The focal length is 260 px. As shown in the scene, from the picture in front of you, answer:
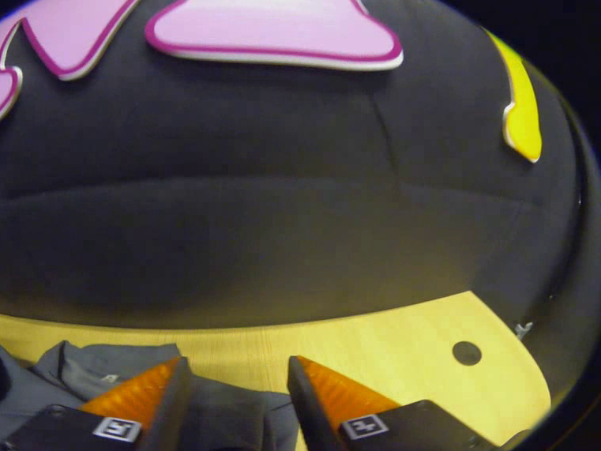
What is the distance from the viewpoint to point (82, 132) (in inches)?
4.04

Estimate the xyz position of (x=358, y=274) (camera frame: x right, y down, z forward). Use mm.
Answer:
(63, 57, 262)

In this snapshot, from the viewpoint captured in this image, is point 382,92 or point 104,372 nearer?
point 382,92

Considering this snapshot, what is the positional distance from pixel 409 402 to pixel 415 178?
266 mm

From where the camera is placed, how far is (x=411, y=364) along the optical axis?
26.5 centimetres

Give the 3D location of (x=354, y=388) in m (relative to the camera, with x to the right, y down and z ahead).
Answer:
(0.031, 0.084, 0.095)

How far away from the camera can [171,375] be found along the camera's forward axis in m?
0.098

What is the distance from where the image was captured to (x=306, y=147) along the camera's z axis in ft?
0.519

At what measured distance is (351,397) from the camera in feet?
0.284

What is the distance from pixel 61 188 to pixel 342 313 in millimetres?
347

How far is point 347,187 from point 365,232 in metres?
0.057

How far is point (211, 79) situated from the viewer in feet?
0.375

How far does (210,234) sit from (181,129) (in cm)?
9.0

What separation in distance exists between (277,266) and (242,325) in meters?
0.127

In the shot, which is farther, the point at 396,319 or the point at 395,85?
the point at 396,319

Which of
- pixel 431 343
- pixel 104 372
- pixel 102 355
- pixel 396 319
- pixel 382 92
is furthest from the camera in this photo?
pixel 396 319

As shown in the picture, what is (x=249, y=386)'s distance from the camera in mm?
225

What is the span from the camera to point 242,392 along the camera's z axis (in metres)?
0.207

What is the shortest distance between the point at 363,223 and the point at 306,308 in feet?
0.469

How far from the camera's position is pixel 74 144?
0.104 meters

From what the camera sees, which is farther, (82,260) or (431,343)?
(431,343)

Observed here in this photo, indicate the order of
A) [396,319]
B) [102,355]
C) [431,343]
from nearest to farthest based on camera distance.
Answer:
[102,355], [431,343], [396,319]

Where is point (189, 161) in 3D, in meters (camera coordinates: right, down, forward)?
(-0.065, -0.047, 0.141)
